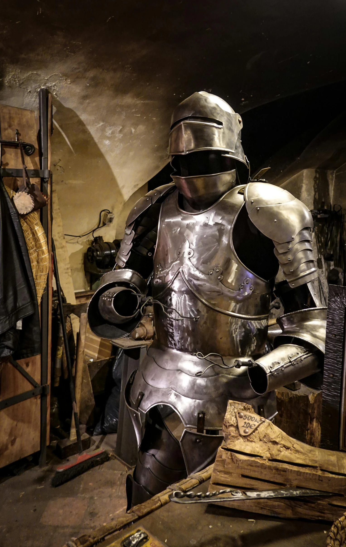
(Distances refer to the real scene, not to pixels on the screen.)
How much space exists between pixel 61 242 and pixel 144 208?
141cm

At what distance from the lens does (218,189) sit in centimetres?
173

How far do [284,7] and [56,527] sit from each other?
326 cm

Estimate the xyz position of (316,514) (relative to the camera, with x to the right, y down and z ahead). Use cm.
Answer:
(35, 59, 97)

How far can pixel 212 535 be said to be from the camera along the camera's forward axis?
90 centimetres

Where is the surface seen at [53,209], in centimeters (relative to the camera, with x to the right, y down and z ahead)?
(-90, -48, 296)

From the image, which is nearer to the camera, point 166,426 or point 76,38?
point 166,426

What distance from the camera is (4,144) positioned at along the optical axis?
2.26 metres

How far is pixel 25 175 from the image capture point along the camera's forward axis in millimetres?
2275

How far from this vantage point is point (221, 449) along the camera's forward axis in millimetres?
1062

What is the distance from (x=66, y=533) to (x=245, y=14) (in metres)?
3.11

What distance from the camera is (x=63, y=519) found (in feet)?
7.08

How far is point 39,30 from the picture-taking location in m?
2.05

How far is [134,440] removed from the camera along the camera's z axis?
2.59m

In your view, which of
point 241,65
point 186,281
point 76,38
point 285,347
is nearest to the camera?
point 285,347

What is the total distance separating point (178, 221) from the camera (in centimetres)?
178

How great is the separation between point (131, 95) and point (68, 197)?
90 cm

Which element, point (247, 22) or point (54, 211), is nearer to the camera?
point (247, 22)

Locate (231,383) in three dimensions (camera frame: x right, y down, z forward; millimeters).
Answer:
(231, 438, 1562)

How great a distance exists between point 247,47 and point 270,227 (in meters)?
1.80

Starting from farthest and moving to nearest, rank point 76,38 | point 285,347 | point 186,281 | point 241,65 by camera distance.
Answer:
1. point 241,65
2. point 76,38
3. point 186,281
4. point 285,347

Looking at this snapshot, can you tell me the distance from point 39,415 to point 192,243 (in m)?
1.68
